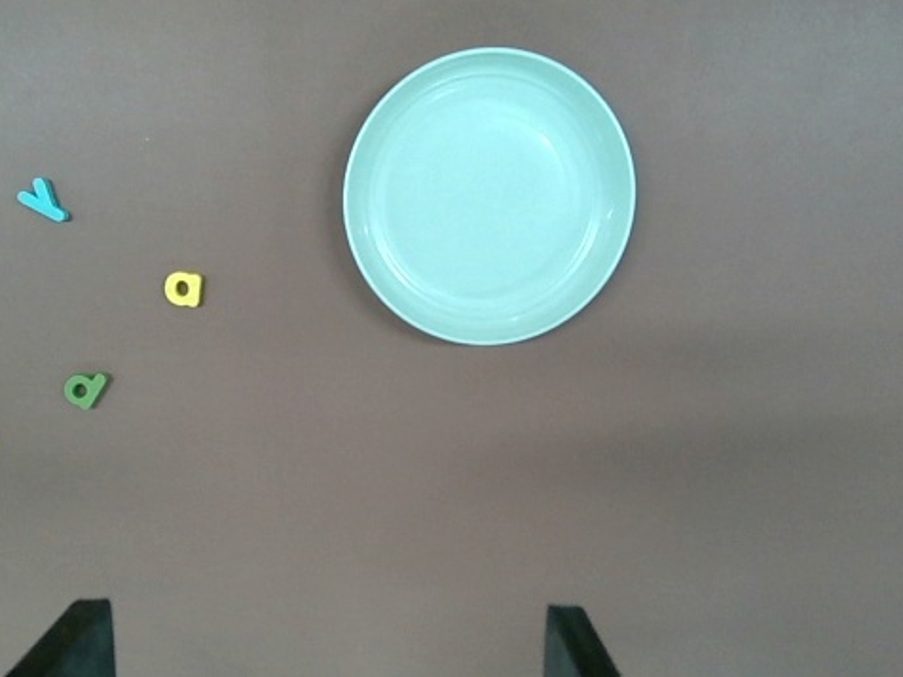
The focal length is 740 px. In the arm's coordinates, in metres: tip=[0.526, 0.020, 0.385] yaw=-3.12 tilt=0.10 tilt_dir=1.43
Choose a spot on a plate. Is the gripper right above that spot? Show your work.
Plate: at (490, 181)
Going straight down, the gripper lands at: (372, 324)
Offset right in the image ≈ 0.085 m
Offset up in the image ≈ 0.102 m
Image right, in the arm's axes = (cos(yaw), sin(yaw)) = (cos(-3.12), sin(-3.12)) = (-1.000, -0.022)
Image up, in the arm's axes = (-sin(yaw), cos(yaw)) = (0.022, -1.000)
Move = offset right × image right + offset up × image up = 0.085 × (-1.000, -0.022) + 0.102 × (0.022, -1.000) = (-0.083, -0.104) m
Target = tip + move = (0.526, 0.020) + (-0.083, -0.104) = (0.443, -0.084) m
Length of the move = √((-0.083)² + (-0.104)²) = 0.133 m
Lined up (within 0.02 m)? 0.133 ≥ 0.02, so no
